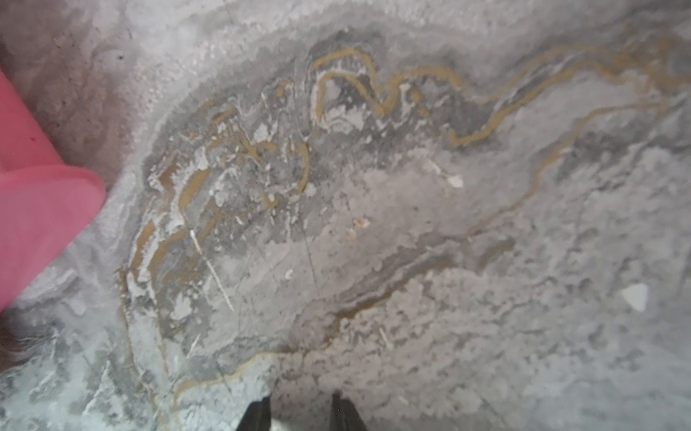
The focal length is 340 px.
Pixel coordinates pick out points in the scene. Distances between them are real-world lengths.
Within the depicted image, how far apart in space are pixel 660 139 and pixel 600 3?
3.1cm

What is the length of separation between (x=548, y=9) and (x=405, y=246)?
6.0 cm

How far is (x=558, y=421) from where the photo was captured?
8.8 centimetres

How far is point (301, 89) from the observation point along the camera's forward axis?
91mm

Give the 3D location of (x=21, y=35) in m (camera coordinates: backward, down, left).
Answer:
(-0.100, -0.056, 0.107)

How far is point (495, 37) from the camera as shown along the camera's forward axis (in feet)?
0.283

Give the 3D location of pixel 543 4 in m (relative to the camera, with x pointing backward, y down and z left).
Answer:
(-0.085, -0.045, -0.044)

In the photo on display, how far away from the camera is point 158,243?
0.097 metres

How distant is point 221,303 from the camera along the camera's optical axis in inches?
3.77

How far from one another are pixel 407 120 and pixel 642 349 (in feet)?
0.240

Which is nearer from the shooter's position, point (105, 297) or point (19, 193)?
point (19, 193)

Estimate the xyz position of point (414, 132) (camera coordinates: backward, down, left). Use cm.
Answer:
(-8.9, -1.9, -1.7)

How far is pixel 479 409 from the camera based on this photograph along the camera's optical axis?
89 millimetres

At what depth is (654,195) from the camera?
0.276 ft

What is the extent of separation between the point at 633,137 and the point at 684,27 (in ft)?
0.074

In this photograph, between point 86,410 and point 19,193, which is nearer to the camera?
point 19,193

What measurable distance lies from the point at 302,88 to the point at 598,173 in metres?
0.073

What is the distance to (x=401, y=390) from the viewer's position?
0.298ft

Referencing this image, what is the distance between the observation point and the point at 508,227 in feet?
0.287

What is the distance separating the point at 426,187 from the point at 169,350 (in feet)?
0.291
